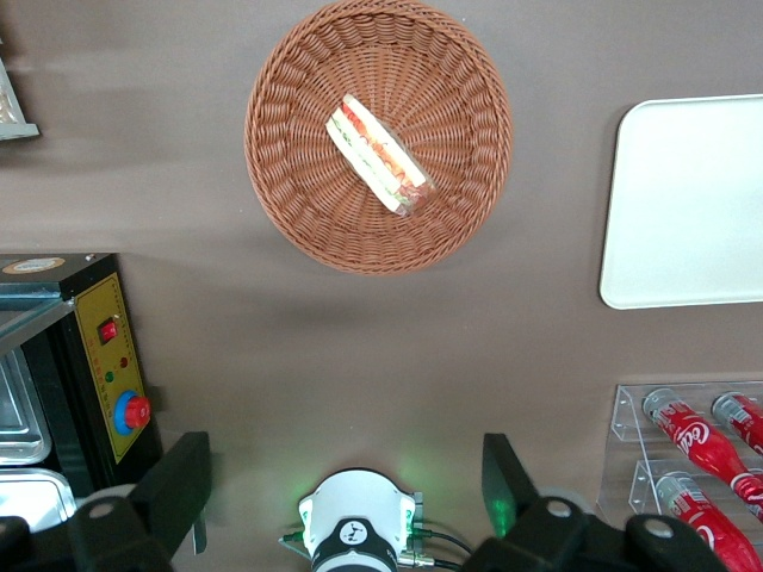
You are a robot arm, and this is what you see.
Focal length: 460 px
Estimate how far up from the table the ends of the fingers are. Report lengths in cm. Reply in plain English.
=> The drop is 45.1 centimeters.
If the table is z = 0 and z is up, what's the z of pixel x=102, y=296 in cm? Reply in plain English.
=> Its height is 6.2 centimeters.
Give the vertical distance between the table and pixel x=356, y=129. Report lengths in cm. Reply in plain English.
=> Its height is 6.3 centimeters.
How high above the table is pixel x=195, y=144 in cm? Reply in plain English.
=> It's 0.0 centimeters up.
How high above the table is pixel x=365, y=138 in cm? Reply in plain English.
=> Its height is 7.9 centimeters.
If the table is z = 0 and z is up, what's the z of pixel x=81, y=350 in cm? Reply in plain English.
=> Its height is 12.2 centimeters.
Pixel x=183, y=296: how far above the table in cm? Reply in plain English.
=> Its height is 0.0 centimeters.
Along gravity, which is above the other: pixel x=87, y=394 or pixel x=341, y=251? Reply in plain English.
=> Pixel x=87, y=394 is higher.
